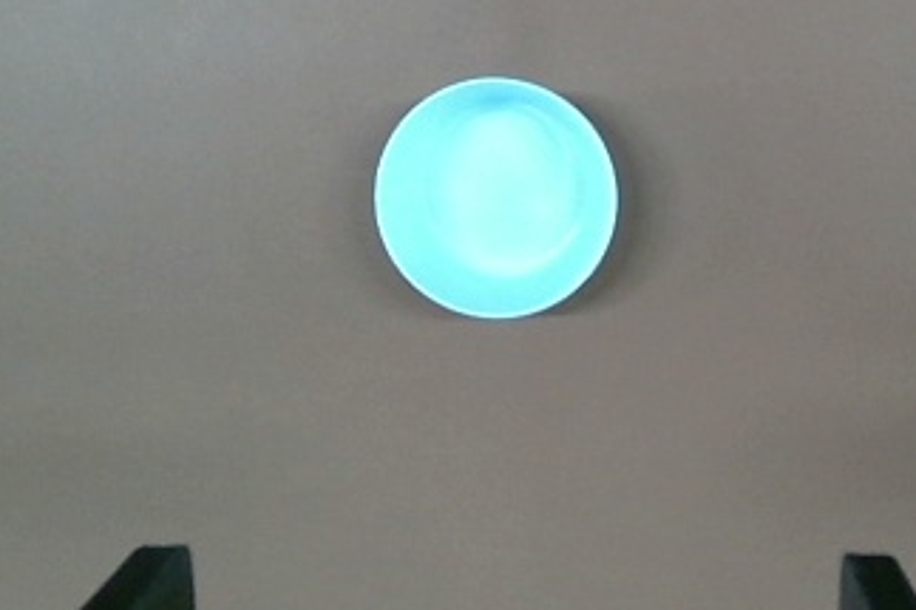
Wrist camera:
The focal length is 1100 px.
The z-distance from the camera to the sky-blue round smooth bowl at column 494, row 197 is 22.9 inches.
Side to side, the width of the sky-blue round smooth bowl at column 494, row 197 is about 4.8 inches.
